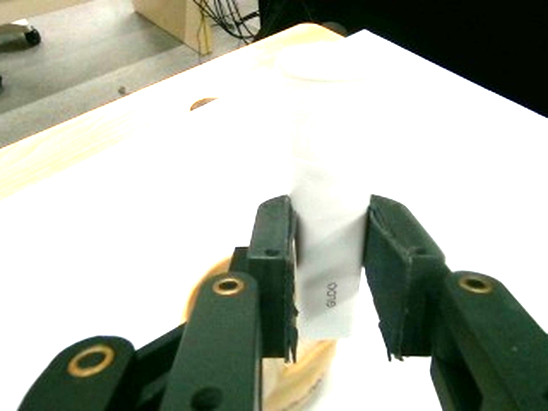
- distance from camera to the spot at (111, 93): 146.4 centimeters
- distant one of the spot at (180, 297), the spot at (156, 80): The spot at (156, 80)
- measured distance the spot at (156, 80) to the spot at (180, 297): 145.9 centimeters
